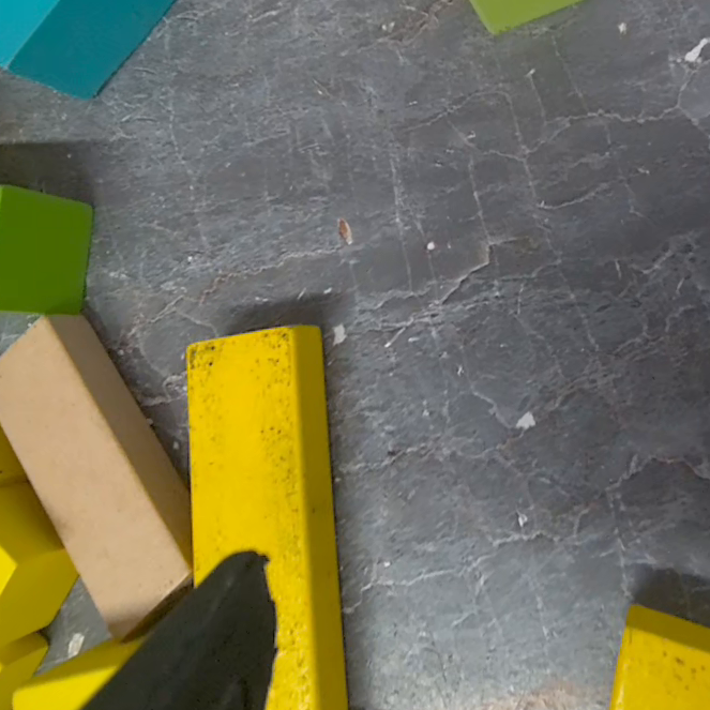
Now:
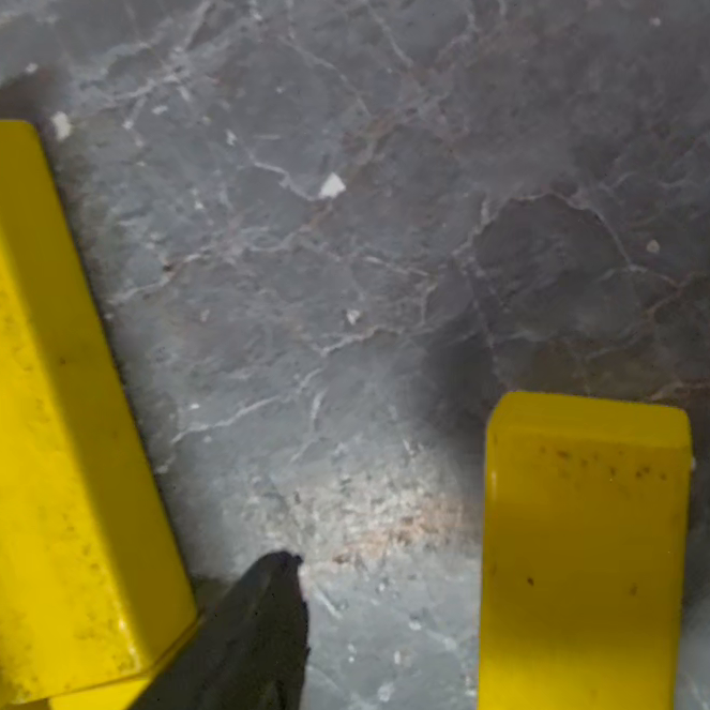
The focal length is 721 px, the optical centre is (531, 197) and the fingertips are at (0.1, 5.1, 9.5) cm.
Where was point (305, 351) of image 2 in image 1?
[481, 539]
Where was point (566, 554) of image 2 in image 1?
out of view
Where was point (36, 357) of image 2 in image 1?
[302, 503]
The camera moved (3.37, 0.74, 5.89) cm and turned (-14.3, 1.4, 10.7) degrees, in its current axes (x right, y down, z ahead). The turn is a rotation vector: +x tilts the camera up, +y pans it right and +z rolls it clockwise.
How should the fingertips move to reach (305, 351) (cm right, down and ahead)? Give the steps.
Same point in image 1: (481, 539)
Lens distortion: small
Without the rotation = (481, 539) rotated by (14.3, -1.4, -10.7) degrees = (511, 344)
Shift in x = 511 - 305 = 206 px
Pixels from centre = 511 - 531 = -20 px
Depth = (focal length × move right - pixels from centre × move ahead) / shift = (721 × 3.37 - (-20) × 5.89) / 206 = (2429.77 - (-117.8)) / 206 = 2547.57 / 206 = 12.4 cm
Right of the camera = (x - centre x) × depth / focal length = (305 - 531) × 12.4 / 721 = -3.9 cm
Down from the camera = (y - centre y) × depth / focal length = (351 - 197) × 12.4 / 721 = 2.6 cm
Offset = (right, down, depth) - fingertips = (-3.9, 2.6, 12.4) - (0.1, 5.1, 9.5) = (-4.0, -2.5, 2.9) cm
Is that point where the fingertips would close? no
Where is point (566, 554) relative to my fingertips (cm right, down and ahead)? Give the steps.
Same point in image 1: out of view, so can't triangulate
Depth ≈ 10.6 cm
Right of the camera ≈ 0.5 cm
Down from the camera ≈ 4.9 cm
Offset = (right, down, depth) - fingertips = (0.5, 4.9, 10.6) - (0.1, 5.1, 9.5) = (0.4, -0.2, 1.1) cm
Is that point where the fingertips would close? maybe
